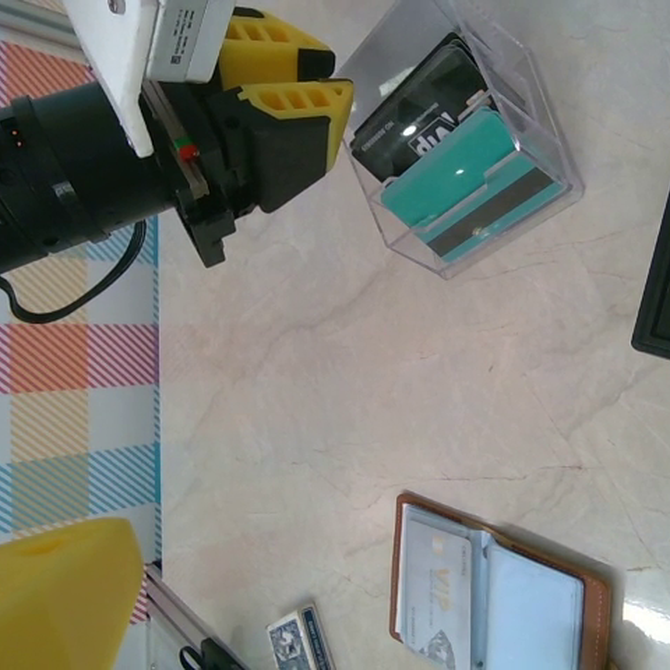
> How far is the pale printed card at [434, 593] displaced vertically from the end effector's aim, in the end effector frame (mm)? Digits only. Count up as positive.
-229
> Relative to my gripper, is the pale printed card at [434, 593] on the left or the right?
right
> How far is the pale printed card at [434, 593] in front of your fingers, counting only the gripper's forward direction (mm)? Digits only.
173
